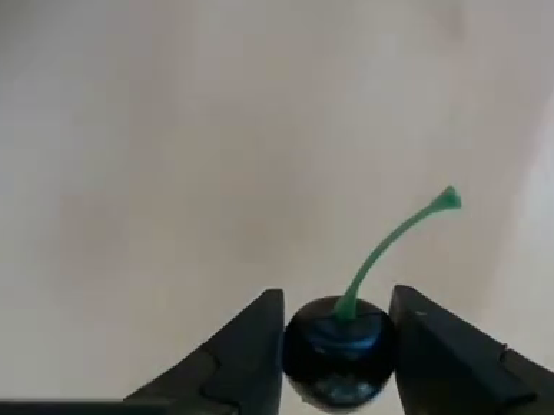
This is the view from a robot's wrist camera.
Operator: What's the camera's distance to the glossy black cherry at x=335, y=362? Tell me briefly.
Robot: The distance from the camera to the glossy black cherry at x=335, y=362 is 3.5 in.
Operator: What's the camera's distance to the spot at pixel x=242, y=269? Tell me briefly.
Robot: The distance from the camera to the spot at pixel x=242, y=269 is 6.4 in.
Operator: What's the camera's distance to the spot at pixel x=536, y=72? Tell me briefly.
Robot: The distance from the camera to the spot at pixel x=536, y=72 is 6.9 in.
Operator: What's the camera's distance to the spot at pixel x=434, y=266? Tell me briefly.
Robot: The distance from the camera to the spot at pixel x=434, y=266 is 7.0 in.
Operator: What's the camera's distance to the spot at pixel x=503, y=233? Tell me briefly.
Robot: The distance from the camera to the spot at pixel x=503, y=233 is 7.2 in.
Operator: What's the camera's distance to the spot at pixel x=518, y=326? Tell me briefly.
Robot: The distance from the camera to the spot at pixel x=518, y=326 is 7.6 in.
